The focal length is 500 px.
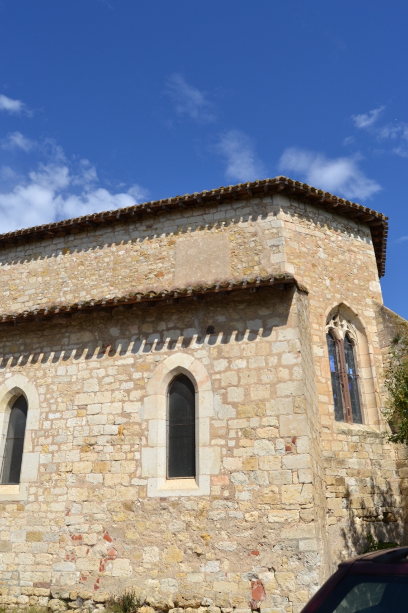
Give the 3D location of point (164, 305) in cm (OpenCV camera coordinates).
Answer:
(-72, -1, 922)

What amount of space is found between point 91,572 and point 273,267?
6.41 meters

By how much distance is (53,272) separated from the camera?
12.2 meters

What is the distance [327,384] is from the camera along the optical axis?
32.1 ft

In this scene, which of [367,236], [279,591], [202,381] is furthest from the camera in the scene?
[367,236]

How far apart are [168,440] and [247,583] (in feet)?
8.24

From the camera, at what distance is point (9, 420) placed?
9906mm

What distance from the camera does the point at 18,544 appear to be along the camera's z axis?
866 cm

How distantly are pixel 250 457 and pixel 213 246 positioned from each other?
4826mm

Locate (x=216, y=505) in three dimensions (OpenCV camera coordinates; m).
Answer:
(0.20, 3.10, 7.82)

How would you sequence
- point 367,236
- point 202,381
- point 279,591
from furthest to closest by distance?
point 367,236 > point 202,381 > point 279,591

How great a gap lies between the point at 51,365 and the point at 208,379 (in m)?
3.19

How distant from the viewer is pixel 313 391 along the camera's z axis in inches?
353

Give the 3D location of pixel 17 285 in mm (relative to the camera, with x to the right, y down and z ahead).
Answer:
(-4645, -514, 12477)

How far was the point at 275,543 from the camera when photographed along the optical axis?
7379mm

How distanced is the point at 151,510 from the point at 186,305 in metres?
3.49

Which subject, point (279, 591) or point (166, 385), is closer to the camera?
point (279, 591)

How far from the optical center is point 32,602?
828cm

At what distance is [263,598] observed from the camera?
7.21 meters

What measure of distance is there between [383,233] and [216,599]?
8.83 metres

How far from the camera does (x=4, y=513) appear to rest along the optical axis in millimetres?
8953

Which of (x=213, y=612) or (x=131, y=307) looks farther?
(x=131, y=307)

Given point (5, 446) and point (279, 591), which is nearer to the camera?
point (279, 591)
